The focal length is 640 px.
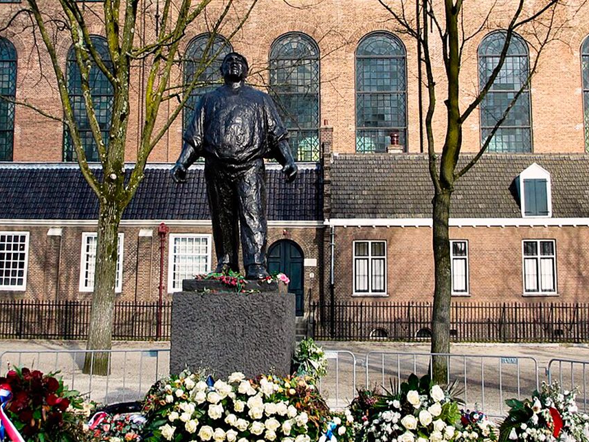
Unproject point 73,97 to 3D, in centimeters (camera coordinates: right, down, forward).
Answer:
(-1105, -614, 3222)

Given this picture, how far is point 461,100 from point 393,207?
1053 cm

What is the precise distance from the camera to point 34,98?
32.2 metres

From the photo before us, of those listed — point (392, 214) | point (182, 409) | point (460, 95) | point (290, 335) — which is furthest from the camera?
point (460, 95)

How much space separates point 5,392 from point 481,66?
101 feet

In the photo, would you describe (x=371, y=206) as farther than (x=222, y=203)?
Yes

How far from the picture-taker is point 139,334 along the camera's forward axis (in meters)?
23.1

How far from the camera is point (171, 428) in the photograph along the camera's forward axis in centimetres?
504

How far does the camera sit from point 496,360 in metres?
16.7

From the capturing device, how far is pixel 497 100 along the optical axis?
105 ft

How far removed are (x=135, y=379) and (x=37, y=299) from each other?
12170mm

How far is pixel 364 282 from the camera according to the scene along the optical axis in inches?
920

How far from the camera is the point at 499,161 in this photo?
83.0ft

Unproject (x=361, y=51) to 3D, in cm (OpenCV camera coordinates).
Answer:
(334, -851, 3230)

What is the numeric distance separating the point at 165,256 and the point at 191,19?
10931mm

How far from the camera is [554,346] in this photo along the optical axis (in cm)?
2034

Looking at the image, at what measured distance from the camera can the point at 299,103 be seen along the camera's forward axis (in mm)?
32062

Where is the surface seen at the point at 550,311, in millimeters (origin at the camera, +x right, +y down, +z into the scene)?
(9050, 3187, 22804)

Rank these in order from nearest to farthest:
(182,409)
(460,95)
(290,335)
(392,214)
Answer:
(182,409), (290,335), (392,214), (460,95)

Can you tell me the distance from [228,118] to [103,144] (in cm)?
828

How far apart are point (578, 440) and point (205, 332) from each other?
12.1ft

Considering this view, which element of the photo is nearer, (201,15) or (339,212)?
(339,212)

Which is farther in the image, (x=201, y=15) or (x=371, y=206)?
(x=201, y=15)
